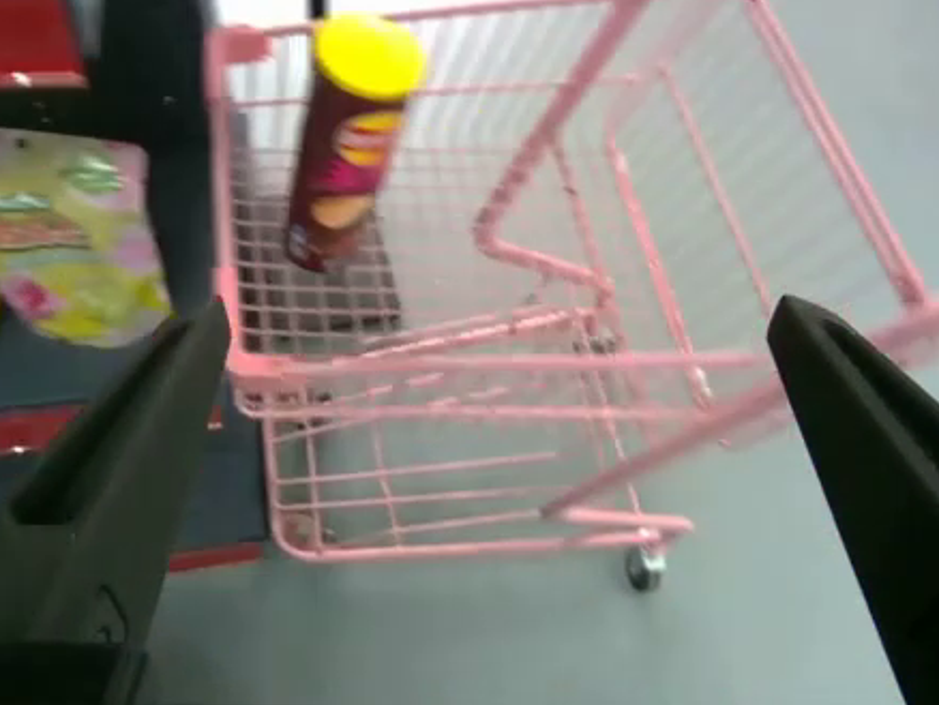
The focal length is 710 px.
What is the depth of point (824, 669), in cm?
111.0
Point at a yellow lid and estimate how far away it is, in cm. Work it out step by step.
Position in the image: (369, 54)
Edge pixels: (315, 49), (423, 64)
Apparent size = √((423 - 315)² + (64 - 49)²) = 109 px
Real size ≈ 6.7 cm
Distance from the camera = focal length · real size / apparent size = 710 · 6.7 / 109 = 43.6 cm
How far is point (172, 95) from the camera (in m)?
0.693
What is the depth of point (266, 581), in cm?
104.6
